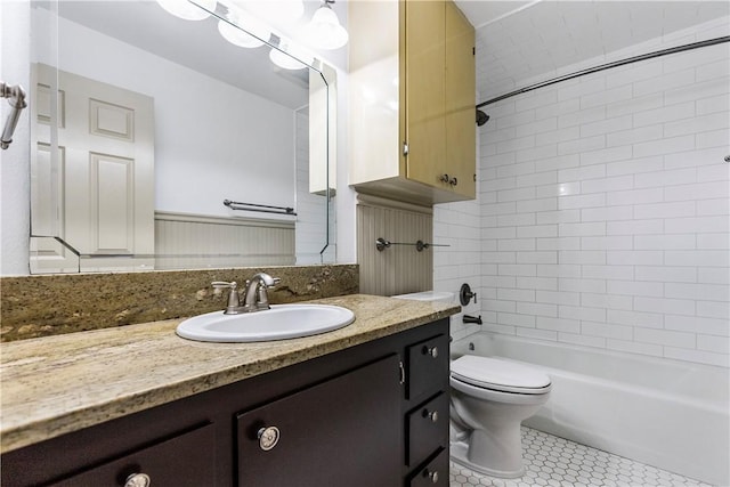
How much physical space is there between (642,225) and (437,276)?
1.33 m

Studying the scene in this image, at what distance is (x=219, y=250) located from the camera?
112cm

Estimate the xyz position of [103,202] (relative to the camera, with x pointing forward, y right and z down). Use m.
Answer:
(0.88, -0.69, -0.11)

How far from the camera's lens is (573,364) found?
2248 millimetres

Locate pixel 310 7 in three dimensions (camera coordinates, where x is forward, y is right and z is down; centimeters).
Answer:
(142, -23, -100)

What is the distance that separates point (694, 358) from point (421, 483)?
197 centimetres

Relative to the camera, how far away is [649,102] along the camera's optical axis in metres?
2.12

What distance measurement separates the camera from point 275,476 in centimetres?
62

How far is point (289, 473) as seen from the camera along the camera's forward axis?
64 centimetres

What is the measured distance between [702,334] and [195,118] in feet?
9.19

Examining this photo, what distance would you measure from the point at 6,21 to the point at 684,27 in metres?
3.12

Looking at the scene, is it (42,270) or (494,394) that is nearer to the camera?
(42,270)

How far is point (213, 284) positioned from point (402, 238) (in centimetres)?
110

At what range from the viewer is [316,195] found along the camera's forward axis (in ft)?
4.83

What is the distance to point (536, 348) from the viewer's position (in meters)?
2.39

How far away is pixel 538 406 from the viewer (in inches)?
60.6

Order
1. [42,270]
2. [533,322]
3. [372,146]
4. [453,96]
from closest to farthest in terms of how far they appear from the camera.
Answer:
[42,270]
[372,146]
[453,96]
[533,322]

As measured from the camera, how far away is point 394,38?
4.55 feet

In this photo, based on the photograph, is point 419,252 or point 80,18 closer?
point 80,18

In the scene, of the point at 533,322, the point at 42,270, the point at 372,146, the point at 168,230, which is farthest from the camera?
the point at 533,322

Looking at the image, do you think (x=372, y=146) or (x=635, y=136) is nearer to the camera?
(x=372, y=146)

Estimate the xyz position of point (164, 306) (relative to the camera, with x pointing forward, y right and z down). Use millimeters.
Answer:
(918, -550, 173)

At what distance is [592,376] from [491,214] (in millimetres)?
1322
